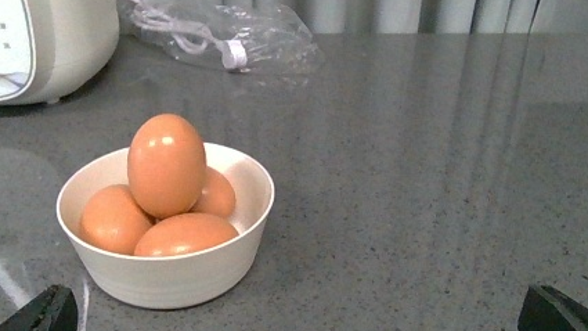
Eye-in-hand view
Question: To put the egg @ (165, 155) at the image centre by turning the camera, should the camera turn left or right?
Answer: Left

Question: To bring the egg @ (165, 155) and the gripper together by moving only the egg @ (165, 155), which way should it go in the camera view: left or right?
Answer: Right

